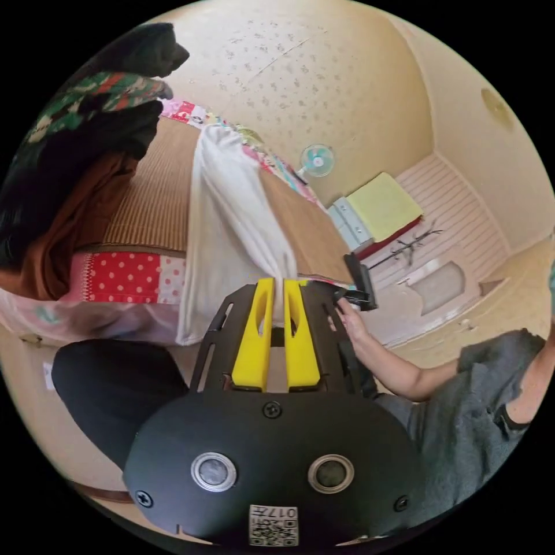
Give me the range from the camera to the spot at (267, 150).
Maybe 158.7 cm.
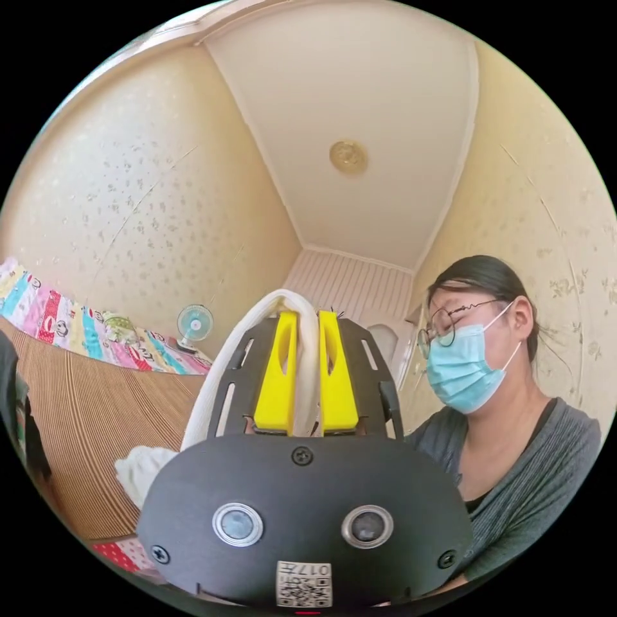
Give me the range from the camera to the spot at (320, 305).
Maybe 387.3 cm.
